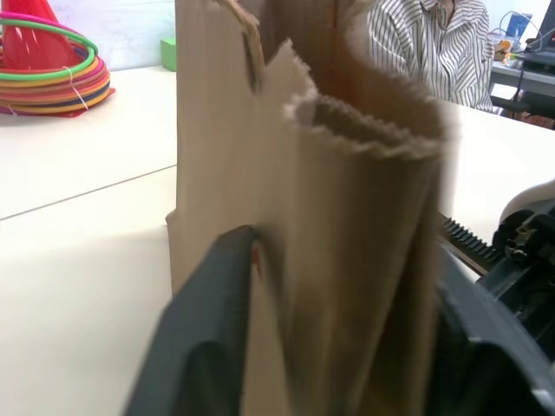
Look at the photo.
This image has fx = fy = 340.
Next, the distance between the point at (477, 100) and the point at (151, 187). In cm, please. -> Somewhere around 101.6 centimeters.
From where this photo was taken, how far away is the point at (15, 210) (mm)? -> Around 281 millimeters.
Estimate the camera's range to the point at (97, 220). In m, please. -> Estimated at 0.273 meters.
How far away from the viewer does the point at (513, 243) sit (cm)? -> Approximately 12.6 centimeters.
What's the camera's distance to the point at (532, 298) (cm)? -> It's about 11.5 centimeters away.
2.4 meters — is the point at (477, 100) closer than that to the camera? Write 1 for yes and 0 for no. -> 1
